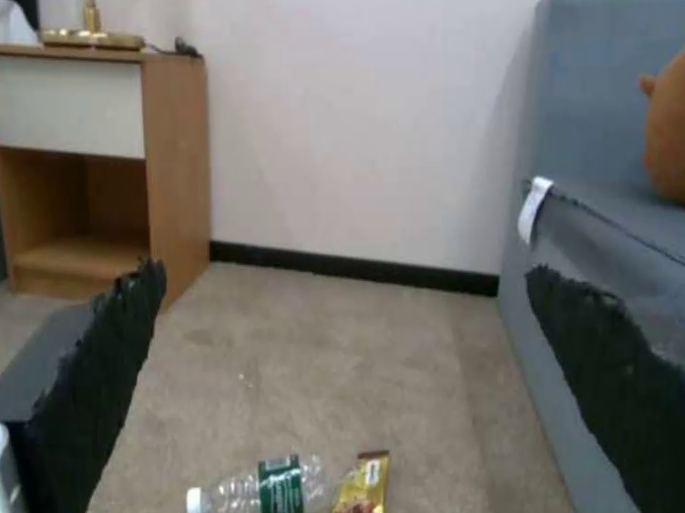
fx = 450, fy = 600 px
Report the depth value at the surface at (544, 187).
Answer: 803 millimeters
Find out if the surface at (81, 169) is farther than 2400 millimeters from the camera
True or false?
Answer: false
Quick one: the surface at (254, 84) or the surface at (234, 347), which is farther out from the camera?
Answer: the surface at (254, 84)
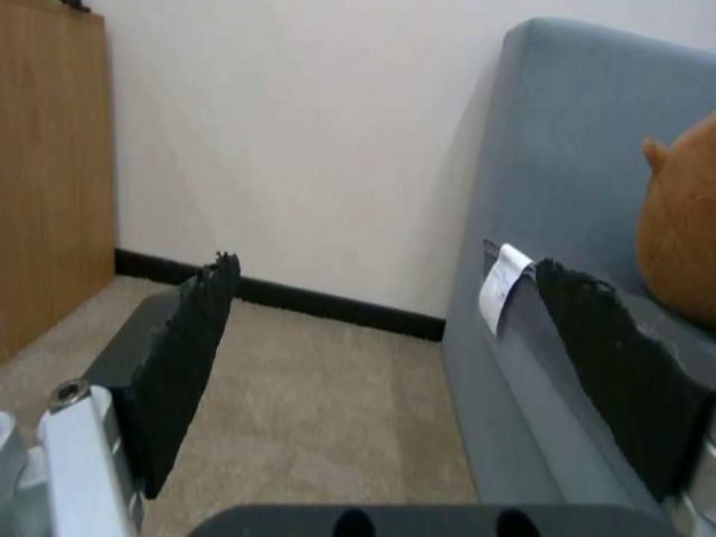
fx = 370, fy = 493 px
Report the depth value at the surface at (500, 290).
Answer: 510 millimeters
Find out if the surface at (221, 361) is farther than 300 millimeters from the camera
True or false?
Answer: true
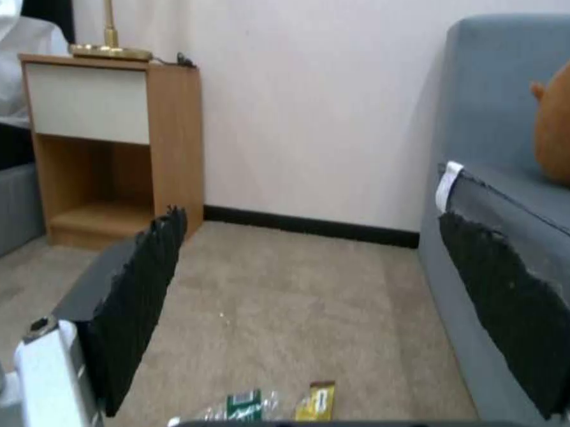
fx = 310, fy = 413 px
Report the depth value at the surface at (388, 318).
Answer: 796 millimeters
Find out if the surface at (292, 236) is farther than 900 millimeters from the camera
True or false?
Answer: true
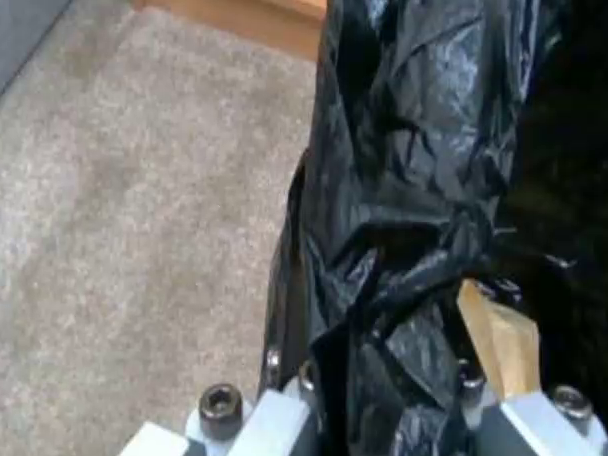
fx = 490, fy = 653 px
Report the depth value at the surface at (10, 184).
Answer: 496 millimeters
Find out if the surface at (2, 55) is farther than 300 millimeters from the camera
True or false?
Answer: true
